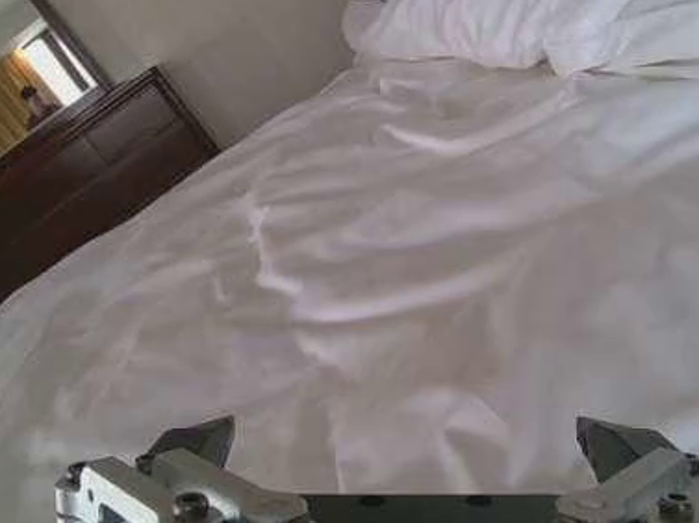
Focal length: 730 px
- The spot at [212, 214] or the spot at [175, 177], which one's closer?
- the spot at [212, 214]
- For the log: distance between the spot at [560, 449] and the spot at [495, 32]? A rough figure will do.
- about 0.56m
- How far from the camera would you say the spot at [197, 26] is? A rough figure will do.
- about 3.38m
- If you measured straight from the spot at [212, 214] to the spot at [505, 125] with a ruler, what would you get? A rough figure will do.
- about 0.57m
- I want to know how far the spot at [416, 191] is from the spot at [197, 26]. A rough figure will do.
- about 3.01m
